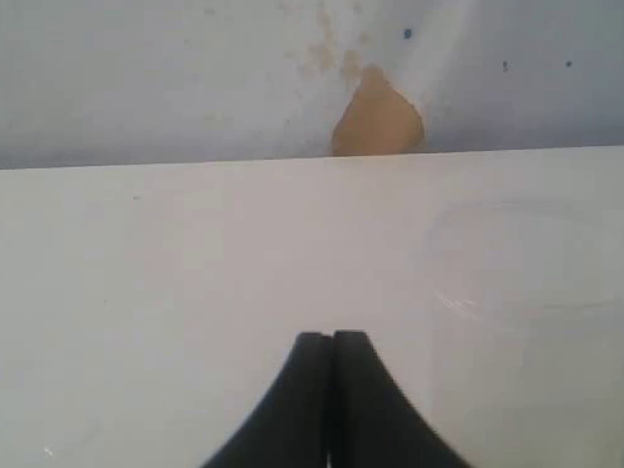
(1) Estimate depth: the point at column 502, row 240.
(1) 18.8 cm
(2) 40.9 cm
(3) 27.8 cm
Solution: (3)
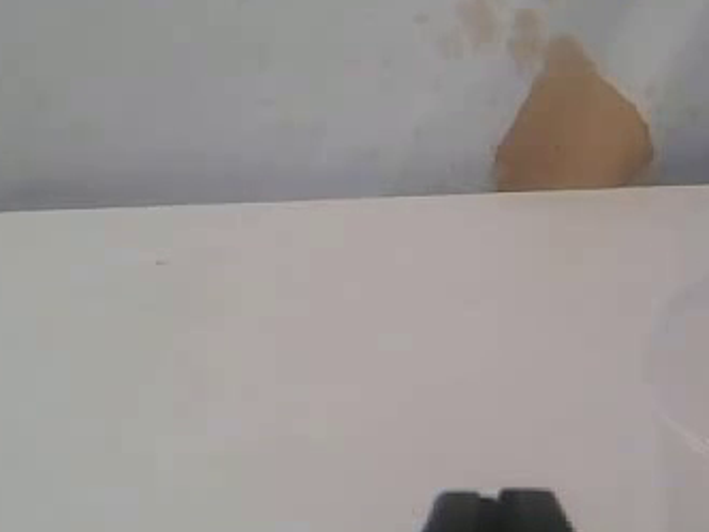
(2) Estimate depth: the point at column 487, row 212.
(1) 66.2 cm
(2) 30.2 cm
Solution: (1)
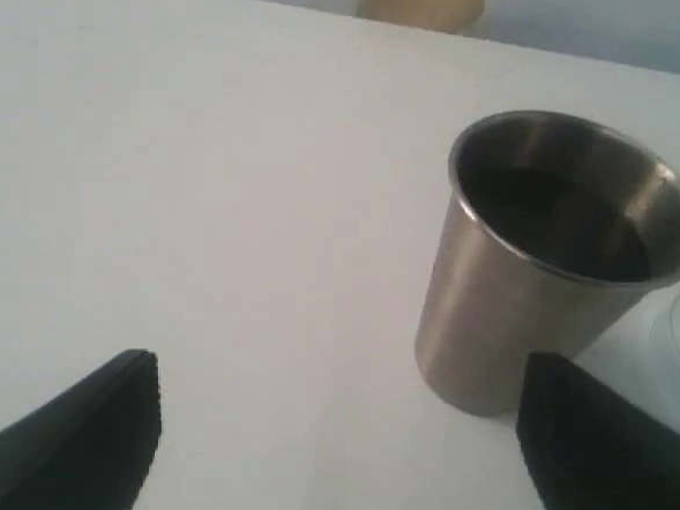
(3) Estimate depth: the point at column 240, row 82.
(1) 45.0 cm
(2) 63.5 cm
(3) 31.9 cm
Solution: (1)
